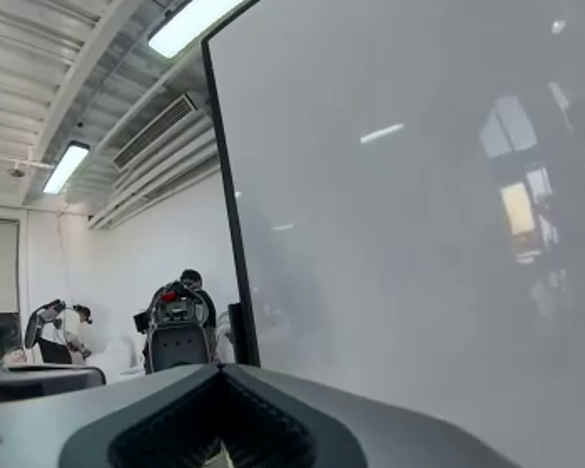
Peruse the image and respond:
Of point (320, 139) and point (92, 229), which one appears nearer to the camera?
point (320, 139)

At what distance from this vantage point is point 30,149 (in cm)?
162.6

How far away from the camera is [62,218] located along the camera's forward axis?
2861 millimetres

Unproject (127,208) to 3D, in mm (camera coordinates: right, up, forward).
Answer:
(-2301, 396, 3057)

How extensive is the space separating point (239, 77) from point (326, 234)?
31.5 centimetres

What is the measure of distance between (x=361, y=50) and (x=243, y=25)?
10.01 inches

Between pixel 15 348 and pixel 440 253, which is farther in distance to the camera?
pixel 15 348

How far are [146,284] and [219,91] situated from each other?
124.67 inches

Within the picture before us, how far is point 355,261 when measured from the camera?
1.032 ft

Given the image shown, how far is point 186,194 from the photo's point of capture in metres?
2.708

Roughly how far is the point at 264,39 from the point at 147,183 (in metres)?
2.655

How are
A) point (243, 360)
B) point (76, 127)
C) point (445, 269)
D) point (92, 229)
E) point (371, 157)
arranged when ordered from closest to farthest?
point (445, 269) < point (371, 157) < point (243, 360) < point (76, 127) < point (92, 229)

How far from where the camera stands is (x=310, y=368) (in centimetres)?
32.4

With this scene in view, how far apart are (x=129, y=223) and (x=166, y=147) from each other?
1716 mm

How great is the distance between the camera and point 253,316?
1.184 feet

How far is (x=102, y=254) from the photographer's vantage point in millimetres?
3332

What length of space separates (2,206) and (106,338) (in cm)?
263.2

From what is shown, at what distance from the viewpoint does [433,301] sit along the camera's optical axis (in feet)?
0.902

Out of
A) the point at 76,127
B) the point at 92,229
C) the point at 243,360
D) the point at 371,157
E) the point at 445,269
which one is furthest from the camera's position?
the point at 92,229

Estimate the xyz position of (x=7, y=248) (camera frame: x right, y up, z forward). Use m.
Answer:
(-3.950, -0.168, 2.122)

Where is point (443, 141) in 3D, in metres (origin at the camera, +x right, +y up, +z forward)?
(0.177, 0.104, 0.278)

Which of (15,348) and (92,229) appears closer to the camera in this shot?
(15,348)

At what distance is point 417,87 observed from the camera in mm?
290
